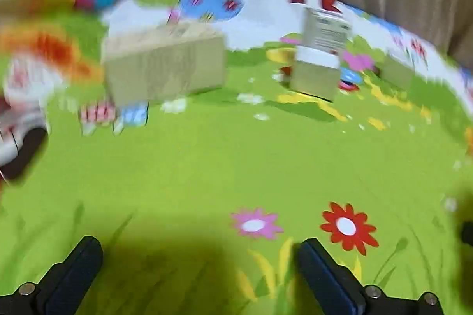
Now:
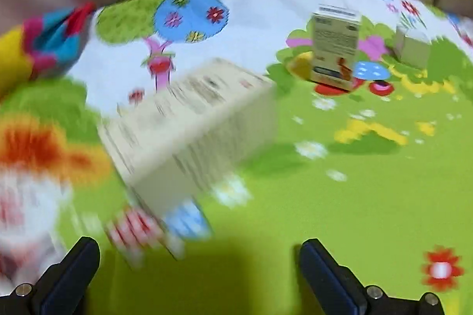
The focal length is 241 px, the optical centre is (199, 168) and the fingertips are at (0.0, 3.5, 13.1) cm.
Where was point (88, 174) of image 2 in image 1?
[84, 77]
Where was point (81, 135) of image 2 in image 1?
[91, 56]
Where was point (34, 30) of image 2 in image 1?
out of view
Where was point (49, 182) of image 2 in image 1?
[56, 73]
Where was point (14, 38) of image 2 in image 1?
out of view
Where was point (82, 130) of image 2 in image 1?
[93, 53]
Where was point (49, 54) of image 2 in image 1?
out of view
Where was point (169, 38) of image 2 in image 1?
[187, 13]
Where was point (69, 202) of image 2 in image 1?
[63, 88]
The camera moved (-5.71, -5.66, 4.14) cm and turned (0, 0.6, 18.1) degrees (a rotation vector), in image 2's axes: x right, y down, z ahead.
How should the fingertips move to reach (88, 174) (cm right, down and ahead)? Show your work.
Same point in image 1: (84, 77)
Lens distortion: too large to triangulate
Depth by eye ≈ 17.2 cm
Right of the camera ≈ -8.5 cm
Down from the camera ≈ 0.5 cm
Offset = (right, down, depth) - fingertips = (-8.5, 0.5, 17.2) - (0.0, 3.5, 13.1) = (-8.5, -3.0, 4.1) cm
Is that point where the fingertips would close? no
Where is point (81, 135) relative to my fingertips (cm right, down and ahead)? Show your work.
Same point in image 1: (91, 56)
Lens distortion: too large to triangulate
Depth by eye ≈ 19.5 cm
Right of the camera ≈ -10.5 cm
Down from the camera ≈ -2.9 cm
Offset = (right, down, depth) - fingertips = (-10.5, -2.9, 19.5) - (0.0, 3.5, 13.1) = (-10.5, -6.4, 6.4) cm
Is that point where the fingertips would close? no
